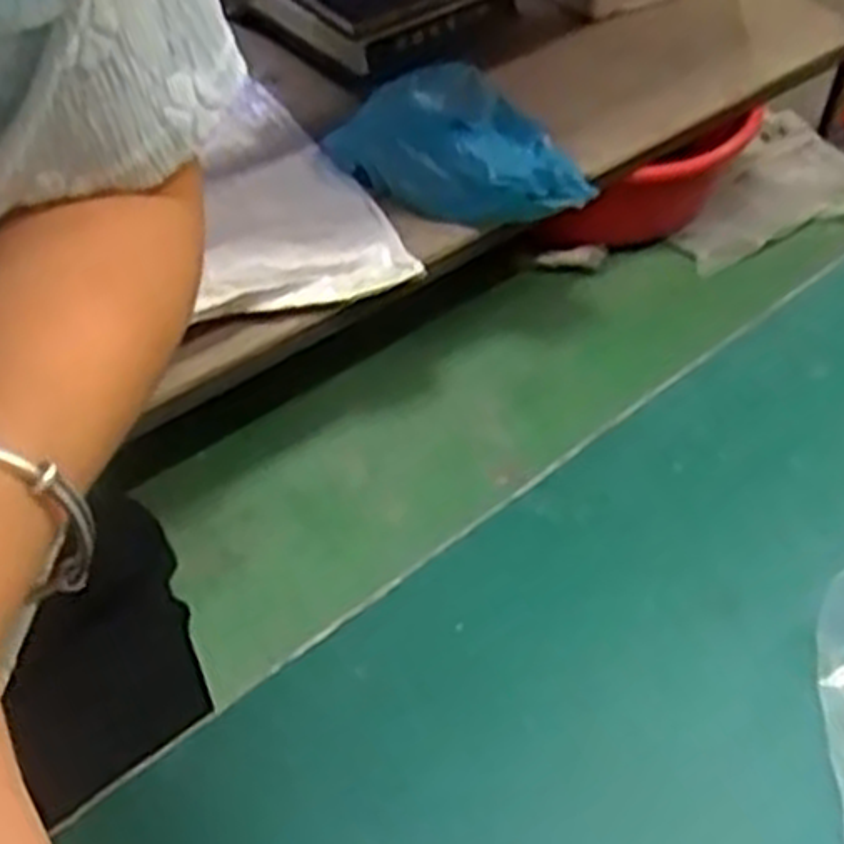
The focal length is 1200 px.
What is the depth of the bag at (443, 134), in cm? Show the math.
Endpoints: (321, 140), (596, 192)
True size: about 31.1 cm
Apparent size = sqrt((596 - 321)^2 + (192 - 140)^2) = 280 px
Distance = focal length * true size / apparent size = 1200 * 31.1 / 280 = 133.3 cm
